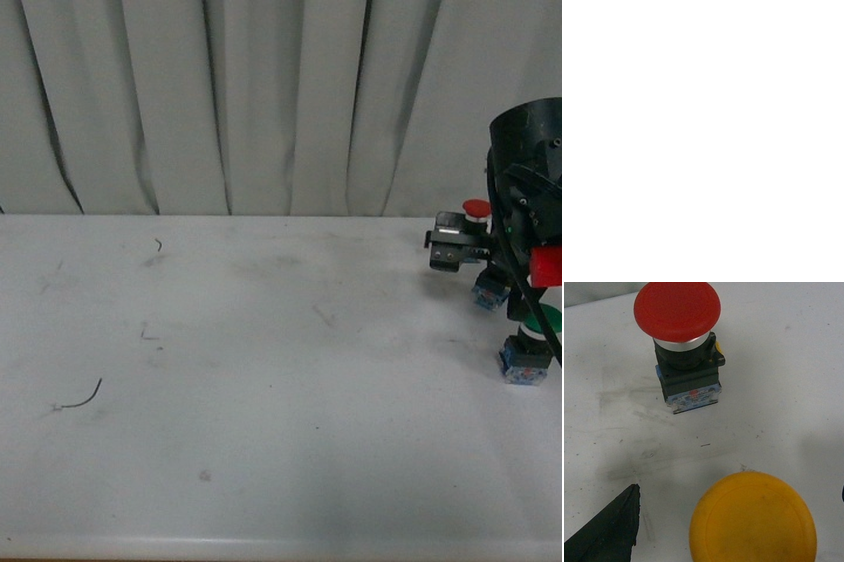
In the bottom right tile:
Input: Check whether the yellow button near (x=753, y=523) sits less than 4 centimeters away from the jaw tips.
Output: Yes
